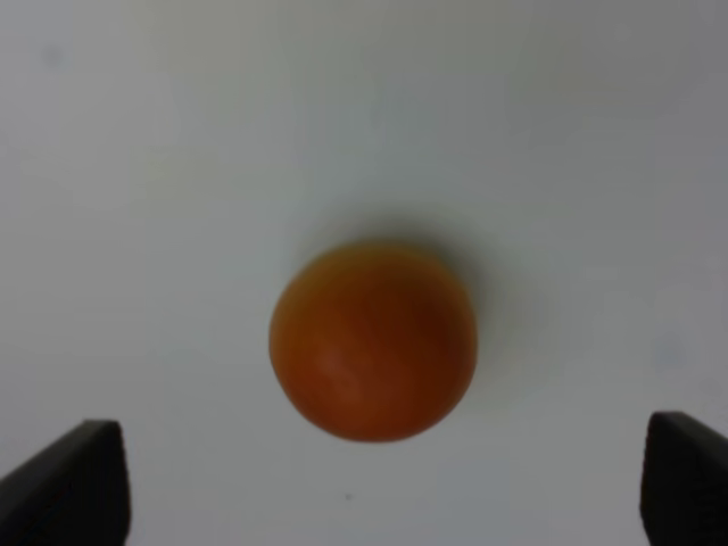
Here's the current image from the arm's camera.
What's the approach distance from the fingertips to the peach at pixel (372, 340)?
about 6.8 centimeters
